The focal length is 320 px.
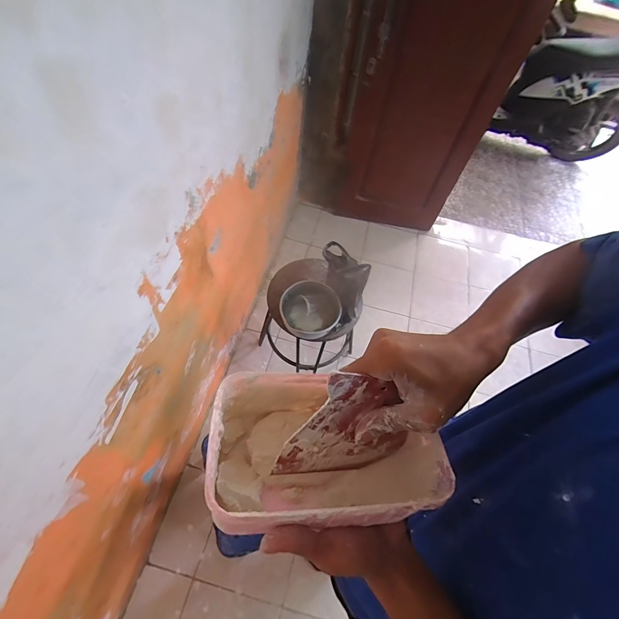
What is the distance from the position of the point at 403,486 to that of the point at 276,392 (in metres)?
0.140

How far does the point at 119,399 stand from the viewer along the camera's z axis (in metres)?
0.630

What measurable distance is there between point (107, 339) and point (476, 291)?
1774 millimetres

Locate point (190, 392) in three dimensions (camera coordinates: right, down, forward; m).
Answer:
(-0.389, 0.271, 1.049)

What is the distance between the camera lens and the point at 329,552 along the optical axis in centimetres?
24.8

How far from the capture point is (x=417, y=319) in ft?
5.431

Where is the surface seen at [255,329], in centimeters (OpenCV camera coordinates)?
(-25.8, 9.3, 152.5)

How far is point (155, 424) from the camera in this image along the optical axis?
2.736ft

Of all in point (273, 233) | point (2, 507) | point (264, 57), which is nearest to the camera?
point (2, 507)

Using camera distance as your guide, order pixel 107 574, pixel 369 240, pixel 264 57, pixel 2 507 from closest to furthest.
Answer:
pixel 2 507 < pixel 107 574 < pixel 264 57 < pixel 369 240

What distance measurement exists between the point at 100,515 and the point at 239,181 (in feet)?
2.949

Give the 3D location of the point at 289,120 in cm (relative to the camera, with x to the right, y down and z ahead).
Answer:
(-7.9, -74.1, 125.3)

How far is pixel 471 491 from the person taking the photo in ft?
0.920

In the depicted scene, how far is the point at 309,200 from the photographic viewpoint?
6.502ft

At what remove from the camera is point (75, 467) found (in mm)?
557

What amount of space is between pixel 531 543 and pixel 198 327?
0.861m

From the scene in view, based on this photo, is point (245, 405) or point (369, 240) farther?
point (369, 240)

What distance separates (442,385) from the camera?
228mm

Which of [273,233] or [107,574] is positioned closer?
[107,574]

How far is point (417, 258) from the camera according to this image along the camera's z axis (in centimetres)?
191.0

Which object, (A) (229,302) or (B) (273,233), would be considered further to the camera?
(B) (273,233)

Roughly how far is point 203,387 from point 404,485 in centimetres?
102.8

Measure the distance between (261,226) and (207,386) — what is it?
2.213 feet
